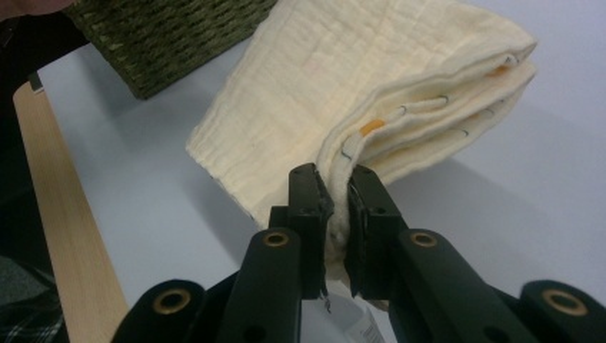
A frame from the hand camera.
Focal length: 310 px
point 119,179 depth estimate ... 261 mm.
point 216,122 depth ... 176 mm.
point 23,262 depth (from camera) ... 400 mm.
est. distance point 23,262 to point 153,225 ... 312 mm.
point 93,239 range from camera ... 248 mm.
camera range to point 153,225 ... 230 mm.
